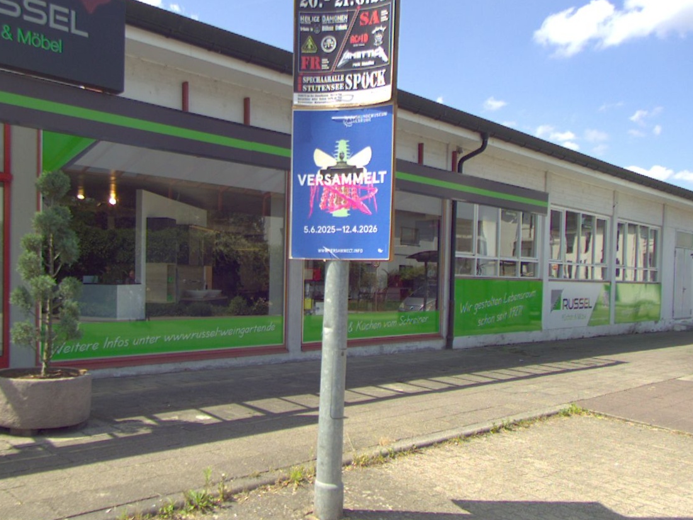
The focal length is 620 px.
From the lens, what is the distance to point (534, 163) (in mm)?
16428

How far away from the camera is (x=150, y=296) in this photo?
9247 mm

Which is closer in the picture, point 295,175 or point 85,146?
point 295,175

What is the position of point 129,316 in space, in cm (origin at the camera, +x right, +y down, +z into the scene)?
(-314, 79, 869)

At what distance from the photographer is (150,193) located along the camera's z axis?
9.45 meters

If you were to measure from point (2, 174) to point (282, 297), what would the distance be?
15.7ft

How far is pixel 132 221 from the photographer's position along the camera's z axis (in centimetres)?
917

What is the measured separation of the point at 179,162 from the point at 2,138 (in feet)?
8.09

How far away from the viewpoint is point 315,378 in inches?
332

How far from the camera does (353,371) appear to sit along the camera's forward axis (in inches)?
364

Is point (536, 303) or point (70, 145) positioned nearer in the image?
point (70, 145)

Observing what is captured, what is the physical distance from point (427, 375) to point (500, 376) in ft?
3.67

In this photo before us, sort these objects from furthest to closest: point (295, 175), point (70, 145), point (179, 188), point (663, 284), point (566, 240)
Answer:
point (663, 284) > point (566, 240) > point (179, 188) > point (70, 145) > point (295, 175)

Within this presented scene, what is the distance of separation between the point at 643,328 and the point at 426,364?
1425 cm

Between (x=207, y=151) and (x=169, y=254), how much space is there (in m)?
3.25

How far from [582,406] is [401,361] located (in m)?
3.68

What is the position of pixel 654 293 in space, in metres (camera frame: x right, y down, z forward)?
(10.20, 1.13, 22.76)

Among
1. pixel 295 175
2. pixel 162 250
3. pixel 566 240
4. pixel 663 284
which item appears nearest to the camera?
pixel 295 175

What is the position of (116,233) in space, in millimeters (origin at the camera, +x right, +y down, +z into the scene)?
(-3508, -404, 9154)

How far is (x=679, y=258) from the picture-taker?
80.9 feet

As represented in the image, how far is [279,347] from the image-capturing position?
33.0 ft

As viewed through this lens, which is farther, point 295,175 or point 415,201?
point 415,201

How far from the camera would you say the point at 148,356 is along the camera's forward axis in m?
8.29
